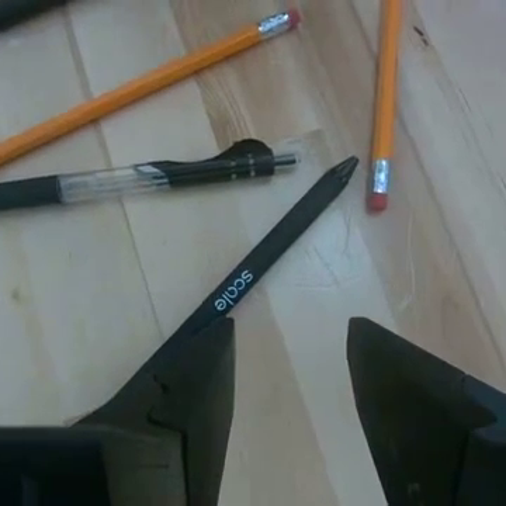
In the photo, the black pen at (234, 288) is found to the left of the gripper.
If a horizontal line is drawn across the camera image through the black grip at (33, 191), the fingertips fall below it.
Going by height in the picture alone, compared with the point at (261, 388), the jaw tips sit higher.
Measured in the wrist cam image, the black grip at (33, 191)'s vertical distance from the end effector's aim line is 2 cm up.
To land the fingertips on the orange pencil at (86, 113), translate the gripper 8 cm to the left, 5 cm up and 10 cm forward.
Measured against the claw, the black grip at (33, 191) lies left.
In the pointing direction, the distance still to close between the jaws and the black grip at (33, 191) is 7 cm.
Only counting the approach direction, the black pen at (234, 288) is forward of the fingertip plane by 6 cm.
